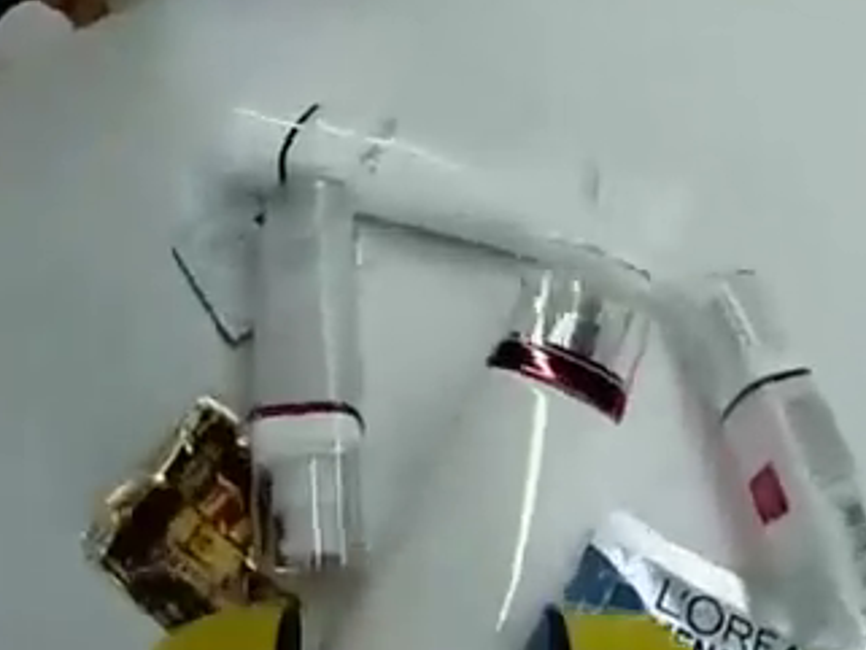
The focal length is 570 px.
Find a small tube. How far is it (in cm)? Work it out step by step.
Position in the image: (306, 422)
Opposite edges: (254, 378), (360, 378)
Size in pixels = 360 − 254 = 106 px
Actual size ≈ 2.7 cm
Distance from the camera = focal length × actual size / size in pixels = 570 × 2.7 / 106 = 14.5 cm
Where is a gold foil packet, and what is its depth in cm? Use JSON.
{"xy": [174, 529], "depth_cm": 14.5}
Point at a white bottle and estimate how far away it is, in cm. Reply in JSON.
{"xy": [821, 565], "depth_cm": 11.9}
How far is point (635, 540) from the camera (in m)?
0.147
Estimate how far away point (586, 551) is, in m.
0.143
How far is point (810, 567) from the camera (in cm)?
12.2
